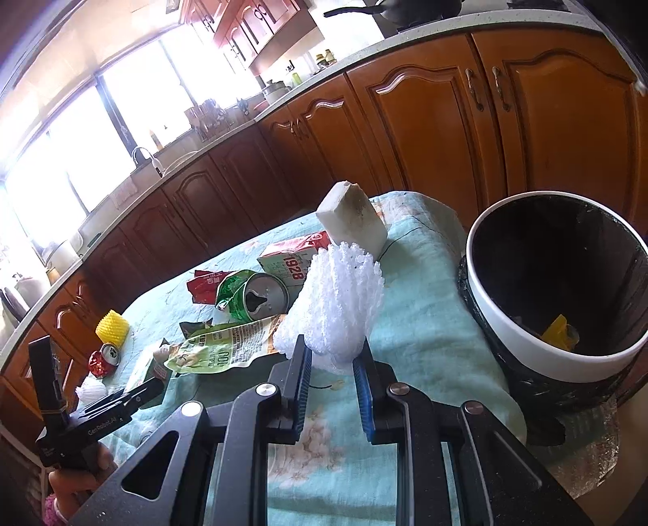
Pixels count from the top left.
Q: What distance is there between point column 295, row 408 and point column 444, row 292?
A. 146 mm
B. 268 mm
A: A. 146 mm
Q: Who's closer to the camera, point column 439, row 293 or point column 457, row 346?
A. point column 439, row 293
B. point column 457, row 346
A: B. point column 457, row 346
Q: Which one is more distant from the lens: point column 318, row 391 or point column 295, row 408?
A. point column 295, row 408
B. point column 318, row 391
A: B. point column 318, row 391
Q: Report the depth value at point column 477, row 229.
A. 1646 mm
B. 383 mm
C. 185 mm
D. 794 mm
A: C. 185 mm
